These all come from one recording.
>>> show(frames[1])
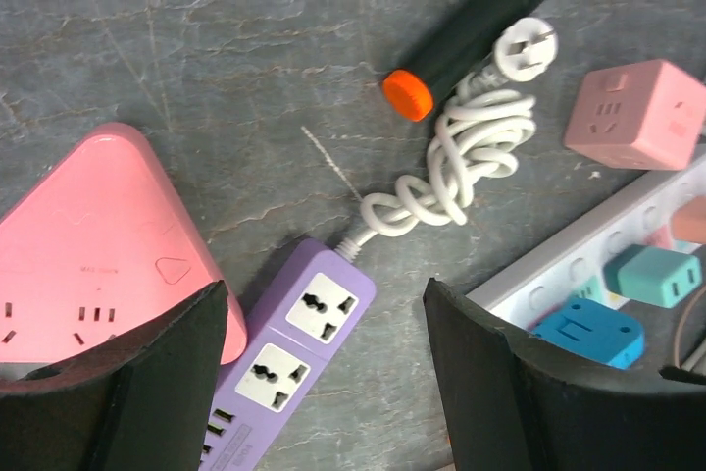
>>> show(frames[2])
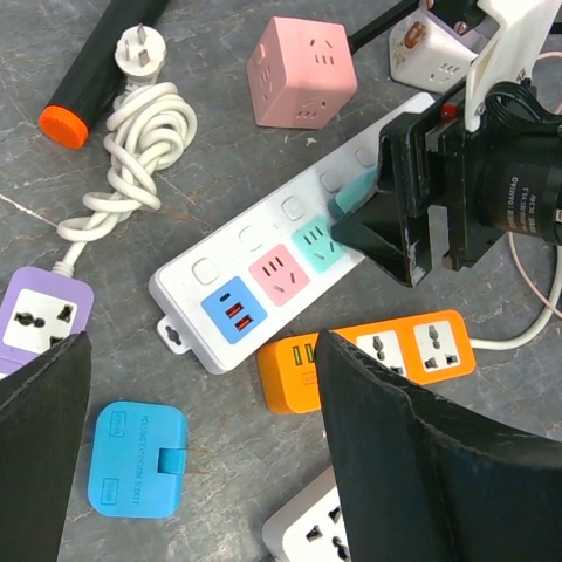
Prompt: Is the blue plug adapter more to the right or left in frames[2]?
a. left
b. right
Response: a

